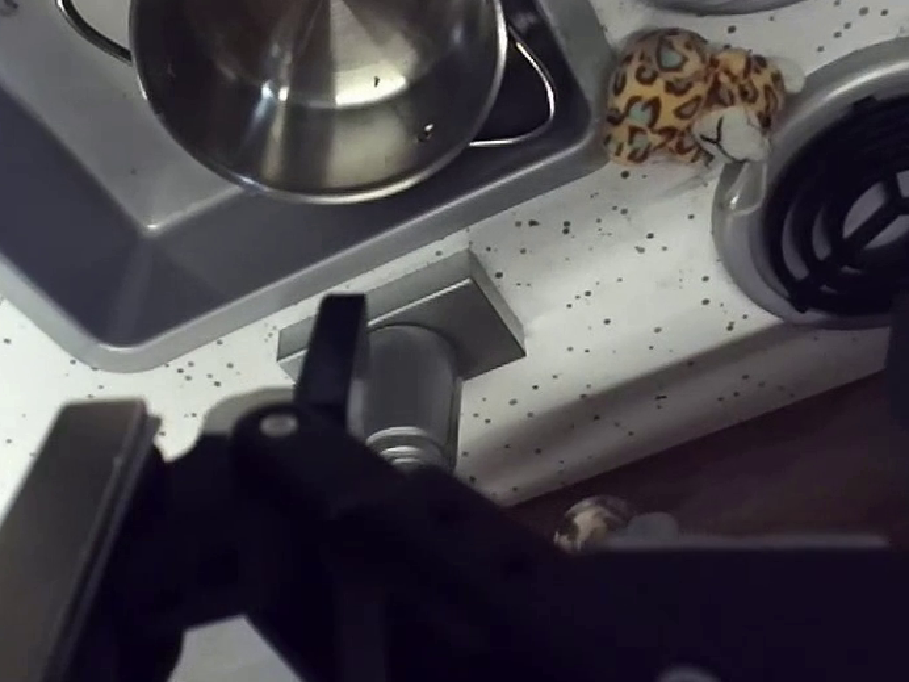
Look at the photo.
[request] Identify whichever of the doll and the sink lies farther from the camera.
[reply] the sink
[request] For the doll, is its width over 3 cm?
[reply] yes
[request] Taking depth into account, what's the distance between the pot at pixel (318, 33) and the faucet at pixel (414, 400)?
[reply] roughly 14.4 cm
